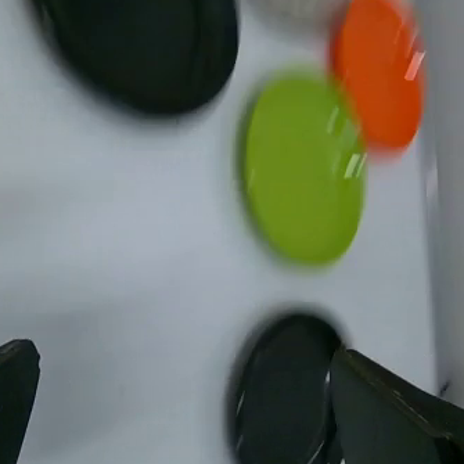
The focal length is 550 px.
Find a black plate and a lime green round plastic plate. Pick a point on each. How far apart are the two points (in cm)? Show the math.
Black plate: at (136, 24), depth ~ 32.9 cm
Lime green round plastic plate: at (305, 153), depth ~ 45.9 cm
Offset in the image plane ~ 13.5 cm
Depth offset = 45.9 - 32.9 = 13.0 cm
Total distance = sqrt(offset in the image plane**2 + depth offset**2) = sqrt(13.5**2 + 13.0**2) = 18.7 cm
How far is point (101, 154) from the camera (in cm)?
31.9
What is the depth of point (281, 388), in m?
0.428
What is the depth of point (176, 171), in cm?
36.0
